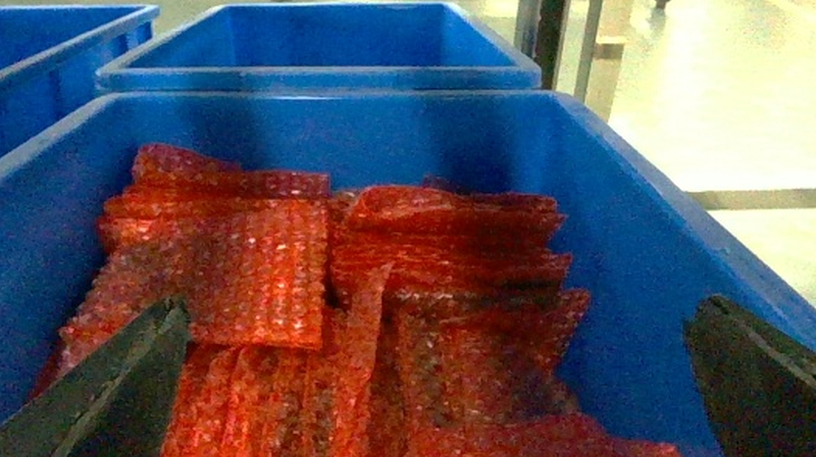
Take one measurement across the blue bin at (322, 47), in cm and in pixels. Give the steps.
Physical size ≈ 34.4 cm
Edges: (140, 49), (509, 45)
Apparent size = √((509 - 140)² + (49 - 45)²) = 369 px
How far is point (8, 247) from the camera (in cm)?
30.7
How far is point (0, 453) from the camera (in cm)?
6.5
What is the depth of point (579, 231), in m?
0.380
